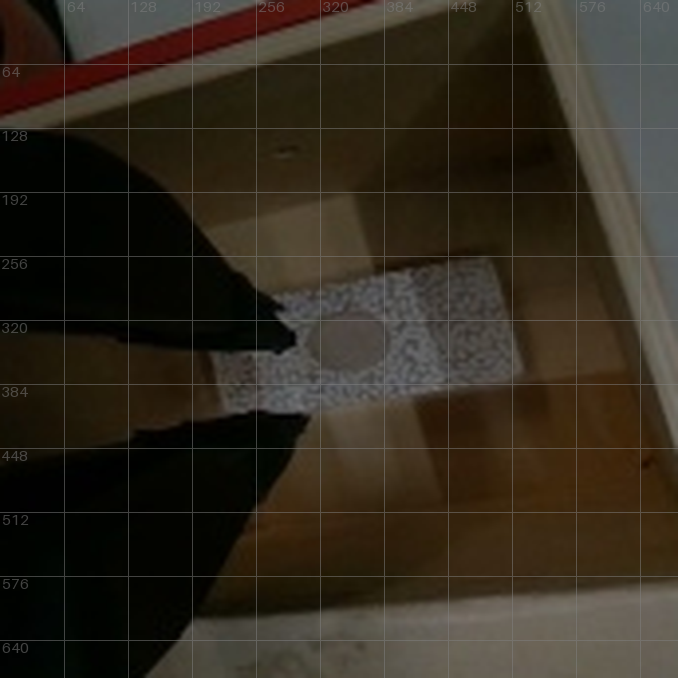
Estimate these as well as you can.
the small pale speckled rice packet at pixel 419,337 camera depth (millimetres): 179
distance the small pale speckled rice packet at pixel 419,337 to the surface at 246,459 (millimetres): 77
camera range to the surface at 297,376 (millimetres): 186
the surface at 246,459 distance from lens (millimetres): 112
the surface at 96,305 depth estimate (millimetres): 76
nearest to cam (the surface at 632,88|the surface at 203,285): surface at 203,285
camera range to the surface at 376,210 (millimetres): 201
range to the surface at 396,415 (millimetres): 198
